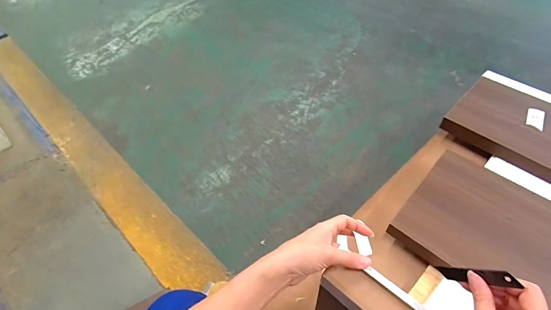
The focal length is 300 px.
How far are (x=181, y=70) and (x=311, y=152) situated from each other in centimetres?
76.0

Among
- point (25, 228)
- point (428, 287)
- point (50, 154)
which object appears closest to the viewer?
point (428, 287)

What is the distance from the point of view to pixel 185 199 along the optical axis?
1037mm

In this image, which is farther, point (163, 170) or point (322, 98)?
point (322, 98)

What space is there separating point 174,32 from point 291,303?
168.8 centimetres

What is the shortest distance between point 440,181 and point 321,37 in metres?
1.138

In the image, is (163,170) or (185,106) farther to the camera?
(185,106)

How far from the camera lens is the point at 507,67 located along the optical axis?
1369 millimetres

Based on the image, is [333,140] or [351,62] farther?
[351,62]

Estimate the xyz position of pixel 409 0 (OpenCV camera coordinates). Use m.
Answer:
(0.848, -0.977, 1.913)

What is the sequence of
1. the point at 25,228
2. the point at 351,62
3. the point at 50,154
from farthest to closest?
the point at 351,62
the point at 50,154
the point at 25,228

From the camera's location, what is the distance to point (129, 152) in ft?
4.024

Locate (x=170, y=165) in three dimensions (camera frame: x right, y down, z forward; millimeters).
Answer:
(-410, 39, 1175)

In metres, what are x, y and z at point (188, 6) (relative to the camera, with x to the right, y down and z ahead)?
(-0.567, -0.971, 1.978)

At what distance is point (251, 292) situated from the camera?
0.347 metres

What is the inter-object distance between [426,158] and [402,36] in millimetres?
997

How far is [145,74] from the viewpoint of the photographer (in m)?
1.501

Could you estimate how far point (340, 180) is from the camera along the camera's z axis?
1.065 meters

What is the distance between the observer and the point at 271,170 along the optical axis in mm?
1111

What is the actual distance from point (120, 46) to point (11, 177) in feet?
3.045

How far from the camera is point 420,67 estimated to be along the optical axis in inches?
56.01

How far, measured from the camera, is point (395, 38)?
159.6 cm

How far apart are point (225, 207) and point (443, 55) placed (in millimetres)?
1258
